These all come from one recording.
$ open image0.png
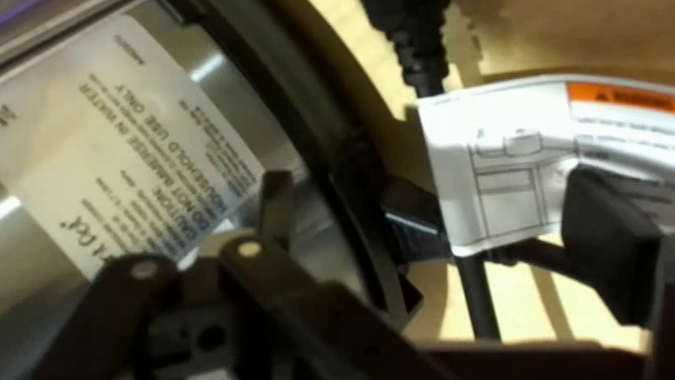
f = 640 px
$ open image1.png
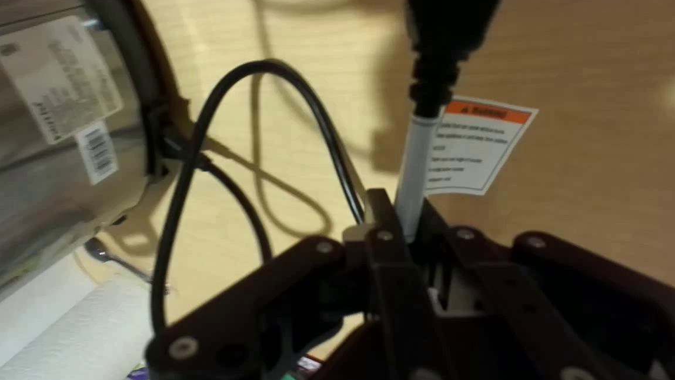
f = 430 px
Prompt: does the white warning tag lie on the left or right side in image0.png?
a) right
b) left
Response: a

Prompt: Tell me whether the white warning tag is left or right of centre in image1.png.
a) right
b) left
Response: b

